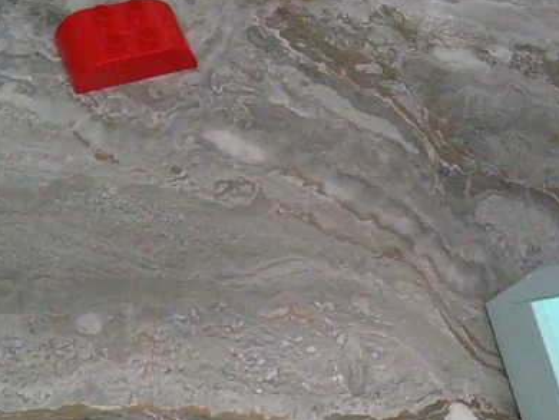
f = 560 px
If the image were mirrored left to right before planning, on which side, left or right, would the small red block at pixel (131, 40) appear? -> right
If you swept your gaze across the photo from one side edge to the other, which edge, left or right, should you start from to reach the small red block at pixel (131, 40) as late as possible? -> right
